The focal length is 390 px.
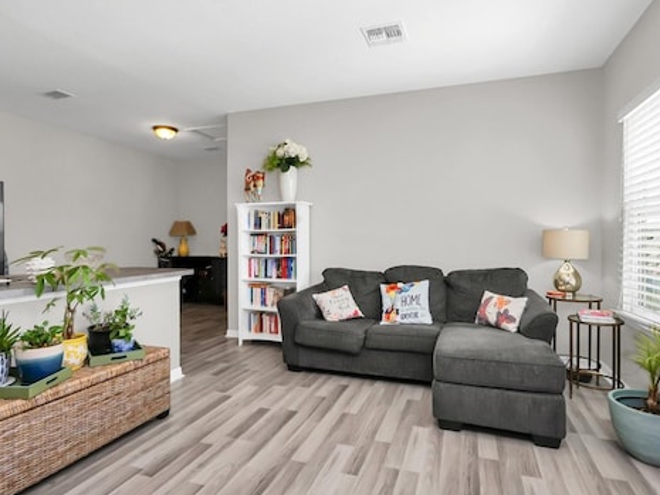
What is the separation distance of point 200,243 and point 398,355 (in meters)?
5.26

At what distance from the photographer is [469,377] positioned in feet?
7.99

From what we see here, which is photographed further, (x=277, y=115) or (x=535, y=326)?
(x=277, y=115)

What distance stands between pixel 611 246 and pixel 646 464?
6.41 ft

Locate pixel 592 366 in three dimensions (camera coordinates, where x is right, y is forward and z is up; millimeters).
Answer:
(2389, 3571, -1085)

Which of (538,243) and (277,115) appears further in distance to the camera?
(277,115)

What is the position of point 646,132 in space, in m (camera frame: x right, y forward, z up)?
(2.25, 2.81, 0.81)

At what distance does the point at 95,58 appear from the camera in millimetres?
3356

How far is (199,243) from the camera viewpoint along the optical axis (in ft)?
24.5

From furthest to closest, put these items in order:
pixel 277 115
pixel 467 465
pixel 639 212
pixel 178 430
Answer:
pixel 277 115
pixel 639 212
pixel 178 430
pixel 467 465

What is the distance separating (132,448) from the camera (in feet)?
7.29

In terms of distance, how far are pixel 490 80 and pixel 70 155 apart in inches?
214

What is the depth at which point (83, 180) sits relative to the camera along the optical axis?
570 centimetres

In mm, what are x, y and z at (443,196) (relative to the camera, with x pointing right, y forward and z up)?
(1169, 4059, 524)

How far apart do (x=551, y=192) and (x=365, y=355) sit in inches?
92.1

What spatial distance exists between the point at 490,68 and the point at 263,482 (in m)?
3.72

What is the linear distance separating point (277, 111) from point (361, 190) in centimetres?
140

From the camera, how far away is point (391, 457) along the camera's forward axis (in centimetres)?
214

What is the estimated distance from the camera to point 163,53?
10.7 feet

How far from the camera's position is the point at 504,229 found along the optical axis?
388 cm

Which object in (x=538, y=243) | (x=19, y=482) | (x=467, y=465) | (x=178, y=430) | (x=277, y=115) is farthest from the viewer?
(x=277, y=115)

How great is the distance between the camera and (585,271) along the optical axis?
11.9 feet

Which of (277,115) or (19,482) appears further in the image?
(277,115)
